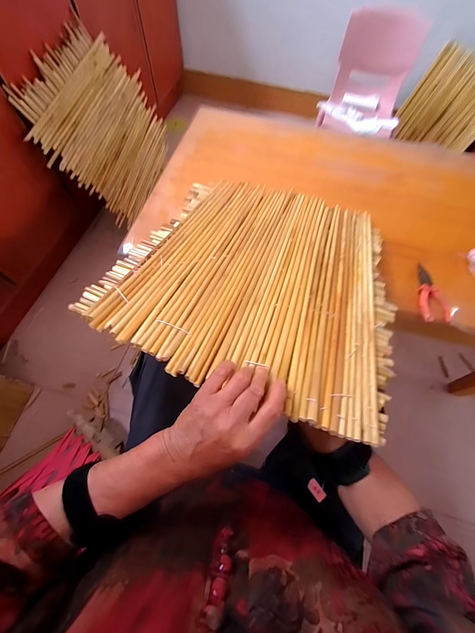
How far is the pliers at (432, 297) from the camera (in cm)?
56.4
